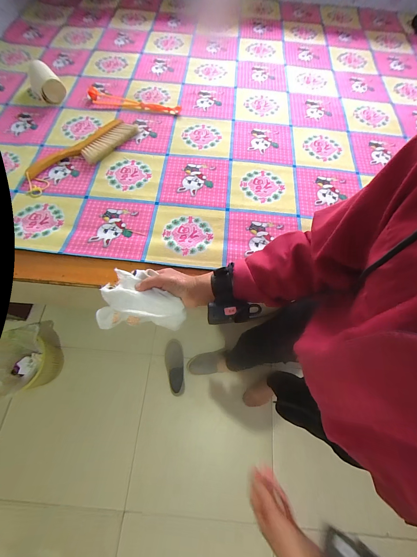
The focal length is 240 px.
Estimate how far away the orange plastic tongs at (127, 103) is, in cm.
87.1
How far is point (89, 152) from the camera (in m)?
0.752
